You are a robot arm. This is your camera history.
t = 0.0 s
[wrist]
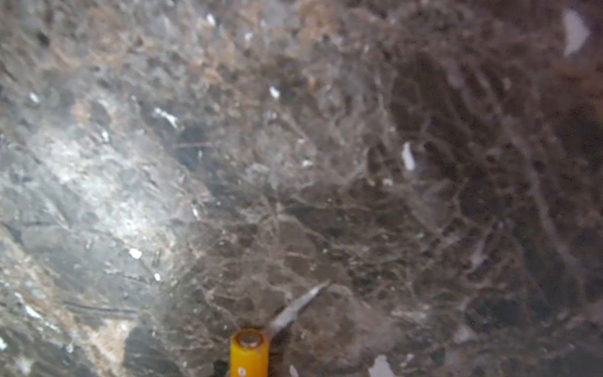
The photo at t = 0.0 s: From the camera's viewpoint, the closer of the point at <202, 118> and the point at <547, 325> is the point at <202, 118>.
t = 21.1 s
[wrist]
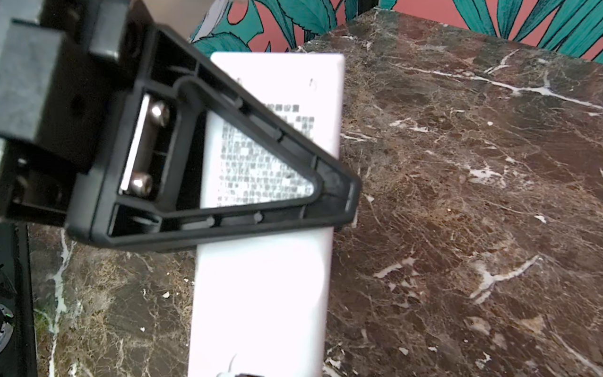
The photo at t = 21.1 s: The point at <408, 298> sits 27cm from the camera.
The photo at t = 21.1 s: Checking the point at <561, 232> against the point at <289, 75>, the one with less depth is the point at <289, 75>.
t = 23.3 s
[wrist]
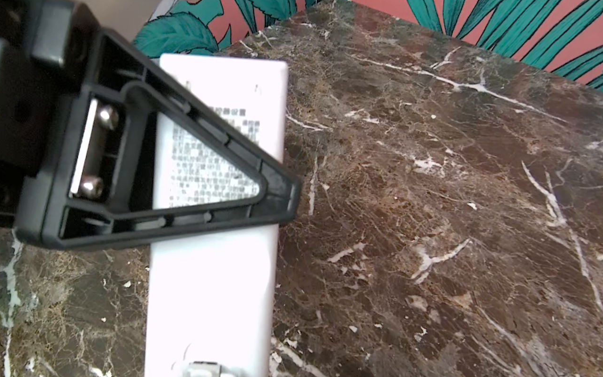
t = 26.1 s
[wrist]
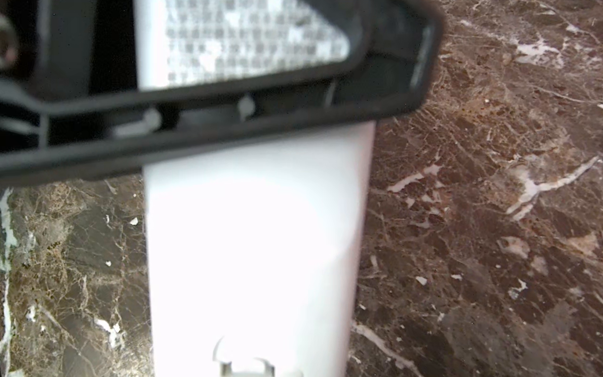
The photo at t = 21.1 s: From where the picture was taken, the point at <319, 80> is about 12cm away.
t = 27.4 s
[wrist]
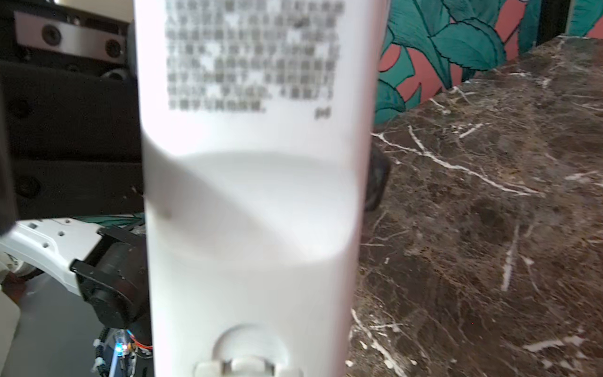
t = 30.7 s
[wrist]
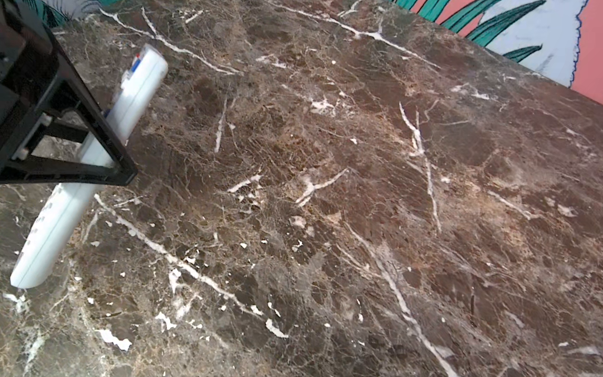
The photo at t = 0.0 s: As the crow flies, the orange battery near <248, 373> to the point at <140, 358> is 3cm.
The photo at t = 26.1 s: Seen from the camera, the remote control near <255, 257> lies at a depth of 6cm.
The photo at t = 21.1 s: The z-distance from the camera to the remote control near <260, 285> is 11cm.
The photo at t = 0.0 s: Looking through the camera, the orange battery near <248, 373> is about 8cm away.
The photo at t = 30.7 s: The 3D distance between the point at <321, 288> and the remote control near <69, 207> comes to 21cm.
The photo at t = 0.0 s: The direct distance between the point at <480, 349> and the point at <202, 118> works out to 10cm.
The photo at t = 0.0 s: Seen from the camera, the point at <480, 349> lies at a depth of 10cm.
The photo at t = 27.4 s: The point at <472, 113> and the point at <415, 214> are 23cm apart.
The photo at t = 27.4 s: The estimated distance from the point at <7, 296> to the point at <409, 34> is 91cm.
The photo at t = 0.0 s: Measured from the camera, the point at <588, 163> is 9cm away.
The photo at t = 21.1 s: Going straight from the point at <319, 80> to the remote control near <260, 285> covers 7cm.
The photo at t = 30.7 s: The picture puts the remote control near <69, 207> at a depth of 19cm.
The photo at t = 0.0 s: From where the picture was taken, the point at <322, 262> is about 9cm away.
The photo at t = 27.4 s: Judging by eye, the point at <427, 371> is 29cm from the camera.
